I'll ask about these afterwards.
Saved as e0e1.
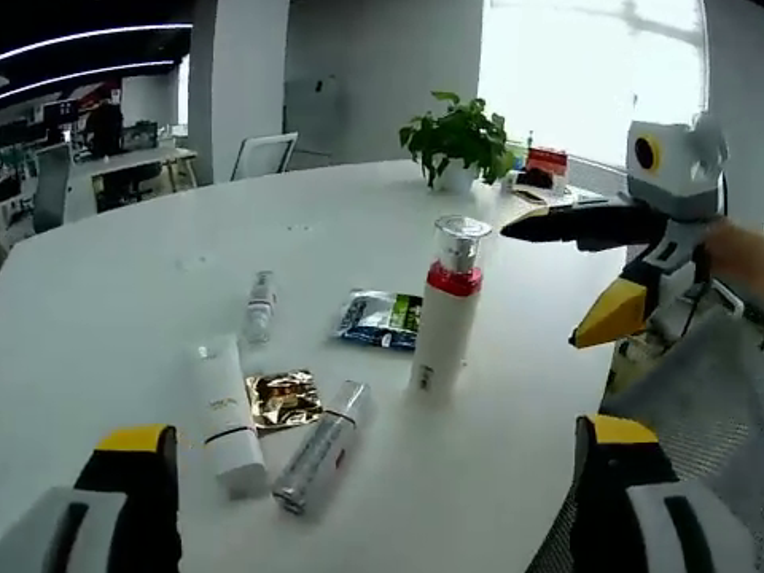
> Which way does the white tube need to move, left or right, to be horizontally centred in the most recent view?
right
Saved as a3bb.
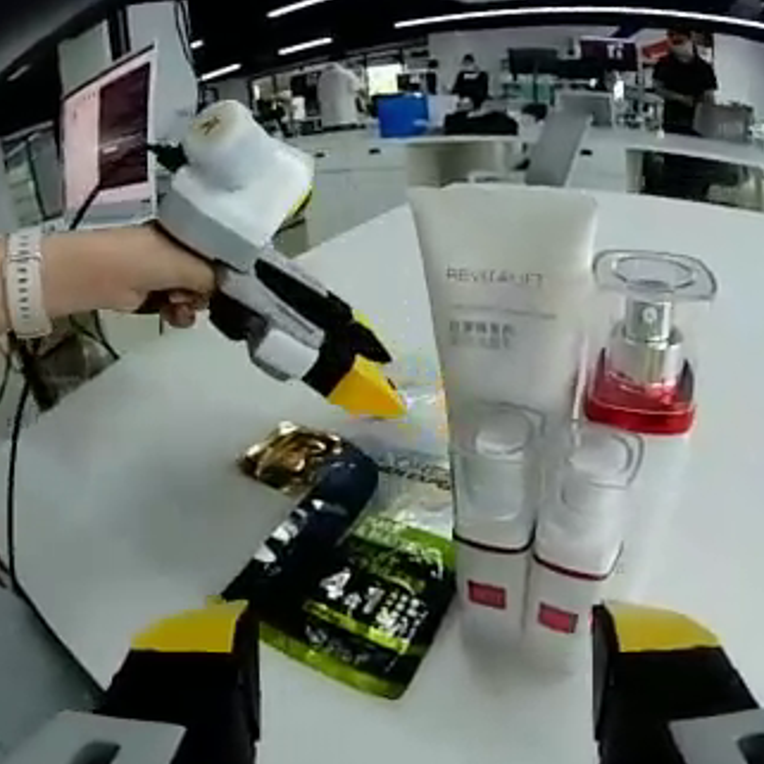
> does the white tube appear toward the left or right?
right
